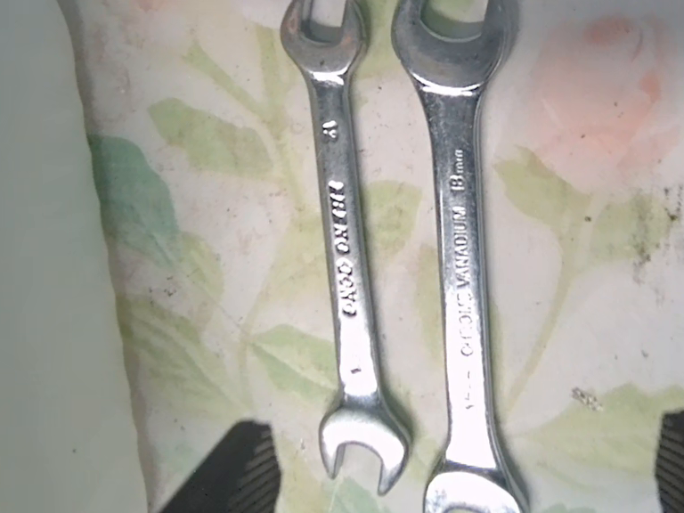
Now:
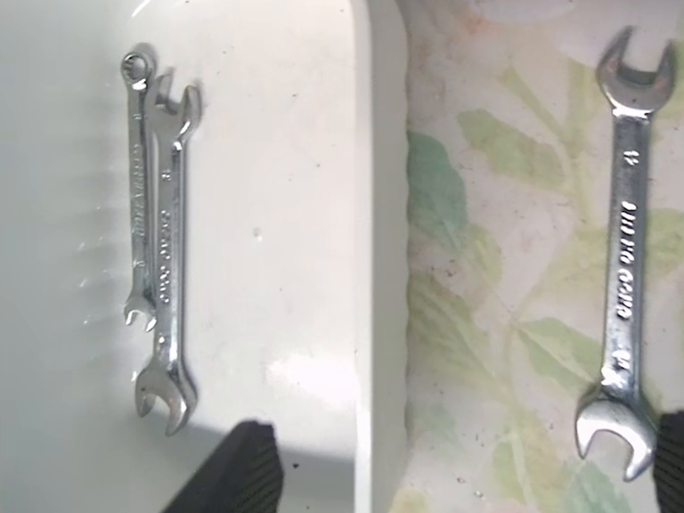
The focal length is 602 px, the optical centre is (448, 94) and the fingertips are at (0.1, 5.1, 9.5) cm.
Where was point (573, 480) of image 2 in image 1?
[333, 501]
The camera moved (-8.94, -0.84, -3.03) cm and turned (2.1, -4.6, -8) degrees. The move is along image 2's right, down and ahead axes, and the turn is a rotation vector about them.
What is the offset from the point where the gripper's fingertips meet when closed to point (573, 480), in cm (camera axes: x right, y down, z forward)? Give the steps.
Same point in image 1: (333, 501)
Lens distortion: small
With the camera's turn undone = (333, 501) rotated by (-2.1, 4.6, 8) degrees = (323, 510)
Parallax in x = 323 − 573 = -250 px
Pixels from centre = 323 − 448 = -125 px
Depth = (focal length × move right − pixels from centre × move ahead) / parallax = (602 × (-8.94) − (-125) × (-3.03)) / (-250) = (-5381.88 − 378.75) / (-250) = -5760.63 / (-250) = 23.0 cm
Right of the camera ≈ 4.8 cm
Down from the camera ≈ 13.8 cm
From the fingertips = (right, down, depth) − fingertips = (4.8, 13.8, 23.0) − (0.1, 5.1, 9.5) = (4.7, 8.7, 13.5) cm
Would the fingertips close on that exact spot? no
